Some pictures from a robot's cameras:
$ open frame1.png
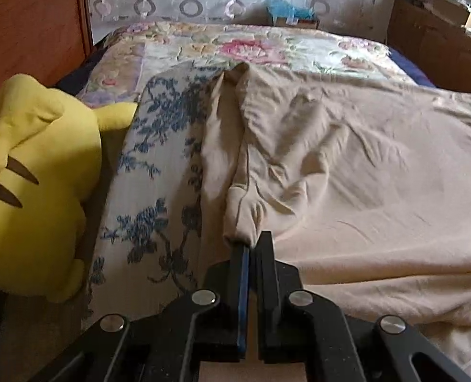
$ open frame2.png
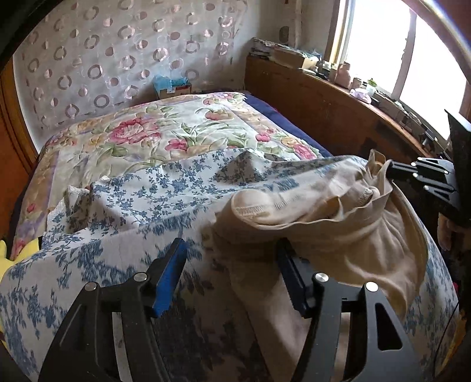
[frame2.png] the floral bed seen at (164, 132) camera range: 75 cm
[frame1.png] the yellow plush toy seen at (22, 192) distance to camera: 34 cm
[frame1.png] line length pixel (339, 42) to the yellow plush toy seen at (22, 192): 147 cm
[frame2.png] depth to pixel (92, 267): 12 cm
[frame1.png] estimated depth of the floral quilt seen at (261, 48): 113 cm
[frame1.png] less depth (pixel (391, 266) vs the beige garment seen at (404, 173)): Pixel (391, 266)
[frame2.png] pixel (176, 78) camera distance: 145 cm
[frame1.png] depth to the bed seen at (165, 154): 25 cm
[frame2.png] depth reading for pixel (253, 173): 51 cm
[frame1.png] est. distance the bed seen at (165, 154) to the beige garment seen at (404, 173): 21 cm
